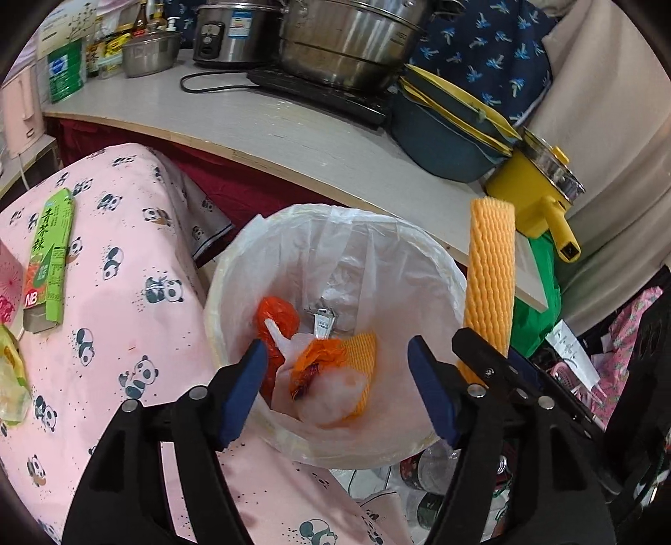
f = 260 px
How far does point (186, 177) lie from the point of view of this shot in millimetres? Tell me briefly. Depth: 389 mm.
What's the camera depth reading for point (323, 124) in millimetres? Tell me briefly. I'd say 367 mm.
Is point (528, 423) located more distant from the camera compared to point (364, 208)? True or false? False
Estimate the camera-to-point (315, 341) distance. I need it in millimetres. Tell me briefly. That's 288 mm.
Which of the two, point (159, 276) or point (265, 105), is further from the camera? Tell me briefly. Point (265, 105) is the farther one.
